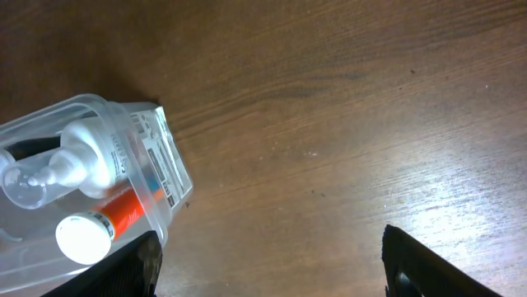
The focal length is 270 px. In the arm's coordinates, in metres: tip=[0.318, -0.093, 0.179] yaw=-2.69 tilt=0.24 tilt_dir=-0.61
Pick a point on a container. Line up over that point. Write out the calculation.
Container: pixel (90, 102)
Spot straight below the gripper: (283, 141)
Gap right in the picture ≈ -0.130 m
Gap up in the picture ≈ 0.044 m
Picture right, in the arm's axes = (cos(yaw), sin(yaw)) = (cos(-2.69), sin(-2.69)) = (-0.900, -0.436)
Picture up, in the arm's axes = (-sin(yaw), cos(yaw)) = (0.436, -0.900)
Move = gap right * picture right + gap up * picture up = -0.130 * (-0.900, -0.436) + 0.044 * (0.436, -0.900) = (0.136, 0.017) m
Target = tip + move = (0.318, -0.093) + (0.136, 0.017) = (0.454, -0.076) m
Distance to move = sqrt(0.136^2 + 0.017^2) = 0.137 m
Lined up already (within 0.02 m)? 0.137 >= 0.02, so no
